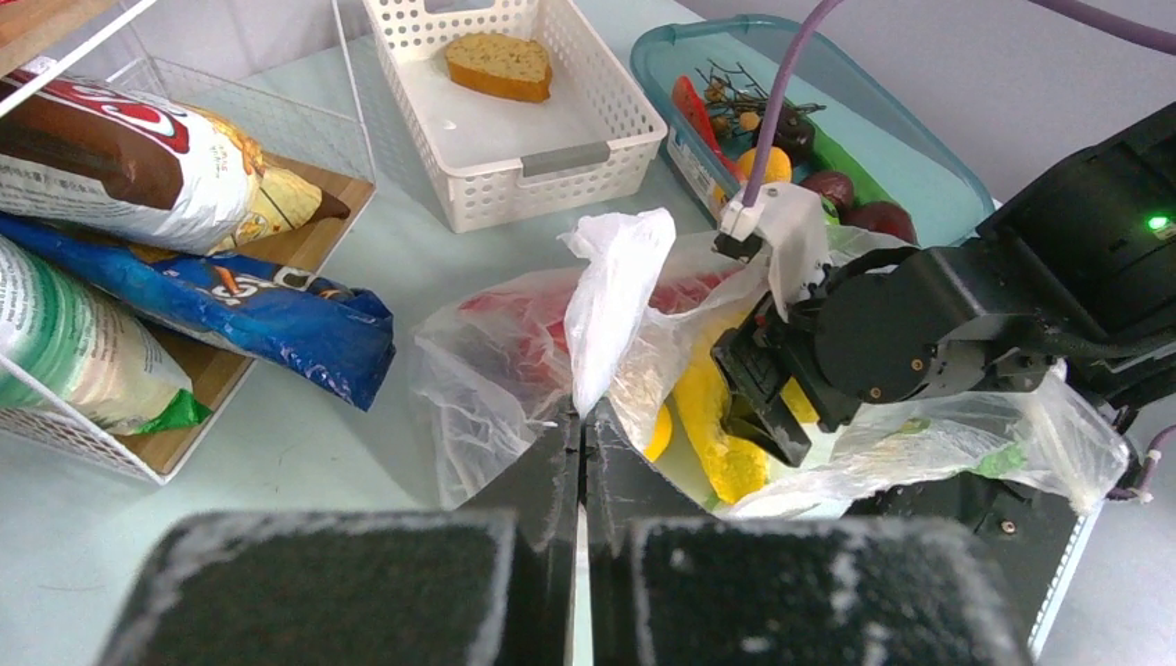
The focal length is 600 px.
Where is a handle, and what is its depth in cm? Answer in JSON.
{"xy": [581, 156], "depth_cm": 50.1}
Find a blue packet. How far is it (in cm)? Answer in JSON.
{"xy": [258, 308], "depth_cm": 35.4}
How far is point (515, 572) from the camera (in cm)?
3.9
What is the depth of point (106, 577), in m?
0.356
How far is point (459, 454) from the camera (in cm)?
40.9
